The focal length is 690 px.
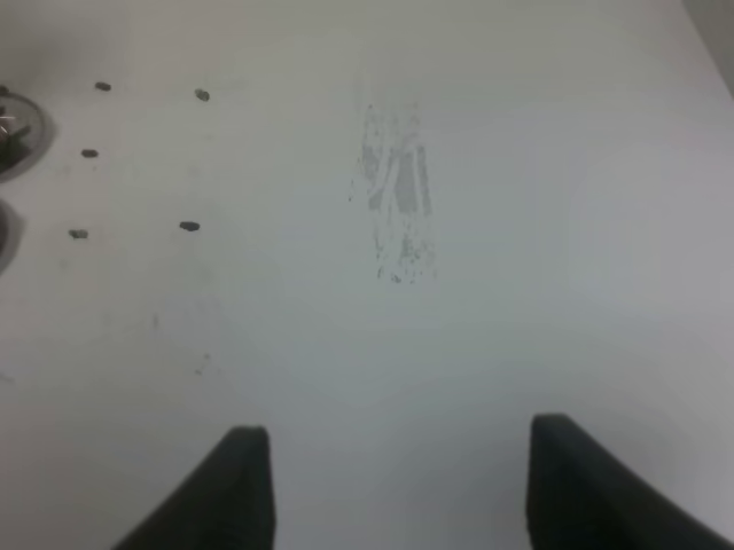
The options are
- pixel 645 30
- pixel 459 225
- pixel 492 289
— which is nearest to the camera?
pixel 492 289

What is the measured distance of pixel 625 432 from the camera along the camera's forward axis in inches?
14.98

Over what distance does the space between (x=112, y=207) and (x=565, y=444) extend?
0.422 meters

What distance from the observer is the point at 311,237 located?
45.6 centimetres

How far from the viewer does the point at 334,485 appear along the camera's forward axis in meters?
0.360

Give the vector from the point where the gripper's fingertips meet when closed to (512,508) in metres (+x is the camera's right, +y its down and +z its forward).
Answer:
(0.071, 0.086, 0.236)

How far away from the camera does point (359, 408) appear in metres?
0.386

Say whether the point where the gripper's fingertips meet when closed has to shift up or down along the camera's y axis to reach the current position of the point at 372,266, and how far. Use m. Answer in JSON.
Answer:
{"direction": "up", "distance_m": 0.039}

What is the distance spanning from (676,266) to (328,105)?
273mm

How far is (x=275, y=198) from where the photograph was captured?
47.6 cm

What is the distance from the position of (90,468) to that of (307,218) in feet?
0.665

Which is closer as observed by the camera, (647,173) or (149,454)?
(149,454)

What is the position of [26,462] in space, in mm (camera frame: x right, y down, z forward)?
(-177, 96, 365)

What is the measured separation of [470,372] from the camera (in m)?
0.400

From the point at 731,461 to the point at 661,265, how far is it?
13.0 centimetres

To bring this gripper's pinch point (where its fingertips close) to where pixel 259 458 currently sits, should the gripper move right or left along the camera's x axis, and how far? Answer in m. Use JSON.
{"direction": "left", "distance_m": 0.021}

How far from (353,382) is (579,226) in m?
0.191

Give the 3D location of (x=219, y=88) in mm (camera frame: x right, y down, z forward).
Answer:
(-113, -149, 541)

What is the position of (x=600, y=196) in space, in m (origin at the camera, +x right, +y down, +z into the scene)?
(0.163, -0.058, 0.482)

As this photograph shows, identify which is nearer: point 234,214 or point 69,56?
point 234,214

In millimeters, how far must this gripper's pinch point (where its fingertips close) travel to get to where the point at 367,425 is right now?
265

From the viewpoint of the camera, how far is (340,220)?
46.5 cm

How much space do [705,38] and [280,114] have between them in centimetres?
36.6

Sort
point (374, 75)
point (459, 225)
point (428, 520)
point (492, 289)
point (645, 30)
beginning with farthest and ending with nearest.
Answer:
1. point (645, 30)
2. point (374, 75)
3. point (459, 225)
4. point (492, 289)
5. point (428, 520)

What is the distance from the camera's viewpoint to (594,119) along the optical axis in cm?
52.7

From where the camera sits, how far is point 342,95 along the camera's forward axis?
539 mm

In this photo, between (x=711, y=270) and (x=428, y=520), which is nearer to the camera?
(x=428, y=520)
